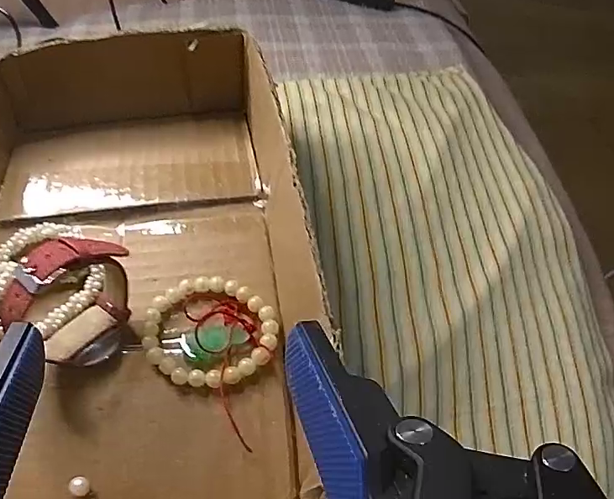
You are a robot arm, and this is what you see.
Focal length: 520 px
What distance is there between the surface at [207, 21] and the surface at [539, 53]? [centimeters] Reply in plain English.
About 95.4 cm.
Work out how much farther the surface at [311, 205] lies from the camera than the surface at [378, 407] does. [centimeters] Reply in plain English.
About 19.4 cm.
please estimate depth for the surface at [539, 53]
[centimeters] Reply in plain English.
I'd say 106.2 cm.
What's farther from the viewpoint: the surface at [328, 121] or the surface at [120, 349]? Reply in plain English.
It would be the surface at [328, 121].
